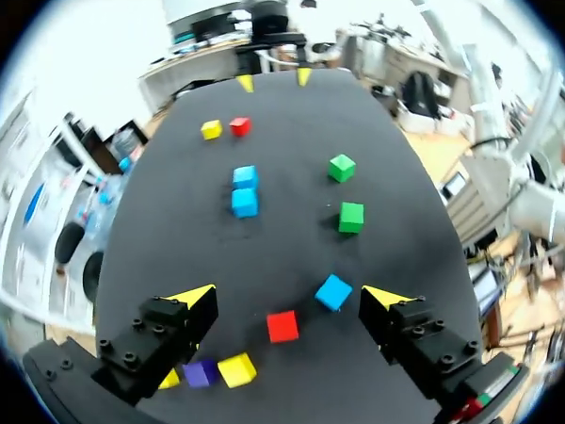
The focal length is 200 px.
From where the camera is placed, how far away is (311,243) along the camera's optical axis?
0.267 m

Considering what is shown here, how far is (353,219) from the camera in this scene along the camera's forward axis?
24.6 centimetres

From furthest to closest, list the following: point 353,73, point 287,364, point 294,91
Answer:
point 353,73
point 294,91
point 287,364

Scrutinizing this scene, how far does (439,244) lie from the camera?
0.237 meters

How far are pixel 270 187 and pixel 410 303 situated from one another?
0.281m

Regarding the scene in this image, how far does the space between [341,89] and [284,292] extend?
1.922 ft

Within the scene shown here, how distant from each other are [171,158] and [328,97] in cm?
44.1

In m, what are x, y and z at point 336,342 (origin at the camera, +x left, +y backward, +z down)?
(-0.064, -0.194, 0.156)

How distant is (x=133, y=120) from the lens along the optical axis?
1.452 meters

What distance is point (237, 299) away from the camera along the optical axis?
23.5 centimetres

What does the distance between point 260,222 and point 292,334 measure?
0.163 m

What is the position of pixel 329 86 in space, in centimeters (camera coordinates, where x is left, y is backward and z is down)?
(-14.4, -52.6, -40.0)

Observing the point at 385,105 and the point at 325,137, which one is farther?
the point at 385,105

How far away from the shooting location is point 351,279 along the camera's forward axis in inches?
9.19

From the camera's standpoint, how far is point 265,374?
0.180 metres

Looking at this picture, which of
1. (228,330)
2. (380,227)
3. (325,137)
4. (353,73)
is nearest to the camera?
(228,330)

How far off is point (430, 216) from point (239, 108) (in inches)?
20.41

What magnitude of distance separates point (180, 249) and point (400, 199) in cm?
36.7

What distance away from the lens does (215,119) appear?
0.473m

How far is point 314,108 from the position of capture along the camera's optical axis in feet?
1.472

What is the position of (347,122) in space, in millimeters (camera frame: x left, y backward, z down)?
(-148, -410, -210)

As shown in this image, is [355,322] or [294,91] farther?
[294,91]

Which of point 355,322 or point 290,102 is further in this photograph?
point 290,102
